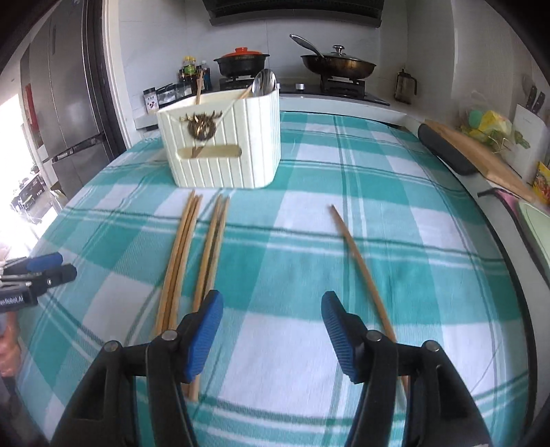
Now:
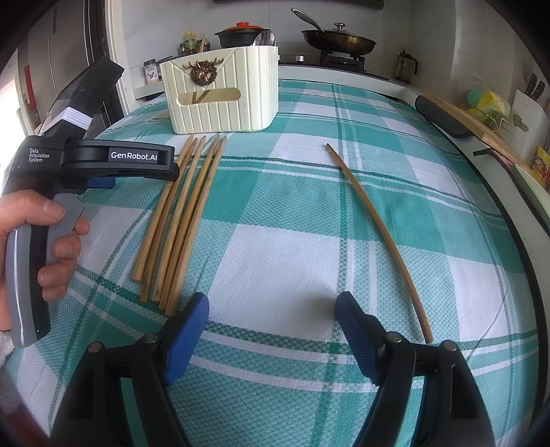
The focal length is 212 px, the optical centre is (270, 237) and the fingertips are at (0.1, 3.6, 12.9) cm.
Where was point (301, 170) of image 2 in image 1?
[306, 243]
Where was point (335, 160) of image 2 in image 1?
[339, 227]
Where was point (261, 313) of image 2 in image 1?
[271, 396]
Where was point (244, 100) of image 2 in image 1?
[246, 158]
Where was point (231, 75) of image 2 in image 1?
[231, 130]
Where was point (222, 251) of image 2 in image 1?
[233, 340]
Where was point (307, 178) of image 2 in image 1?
[312, 254]
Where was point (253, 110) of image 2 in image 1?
[255, 168]
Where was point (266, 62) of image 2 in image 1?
[267, 116]
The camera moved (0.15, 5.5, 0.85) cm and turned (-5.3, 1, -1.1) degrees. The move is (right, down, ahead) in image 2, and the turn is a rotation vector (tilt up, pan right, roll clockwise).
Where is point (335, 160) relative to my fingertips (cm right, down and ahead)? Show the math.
Same point in image 1: (339, 227)
Lens distortion: too large to triangulate
Depth ≈ 21.7 cm
Right of the camera ≈ 7.1 cm
Down from the camera ≈ -8.6 cm
Offset = (right, down, depth) - fingertips = (7.1, -8.6, 21.7) - (0.1, 3.6, 12.9) = (7.0, -12.2, 8.8) cm
Between the fingers? no
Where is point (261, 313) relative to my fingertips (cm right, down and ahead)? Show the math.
Same point in image 1: (271, 396)
Lens distortion: too large to triangulate
Depth ≈ 11.6 cm
Right of the camera = (x - centre x) × depth / focal length = (261 - 270) × 11.6 / 212 = -0.5 cm
Down from the camera = (y - centre y) × depth / focal length = (313 - 237) × 11.6 / 212 = 4.2 cm
Offset = (right, down, depth) - fingertips = (-0.5, 4.2, 11.6) - (0.1, 3.6, 12.9) = (-0.6, 0.6, -1.3) cm
Between the fingers? yes
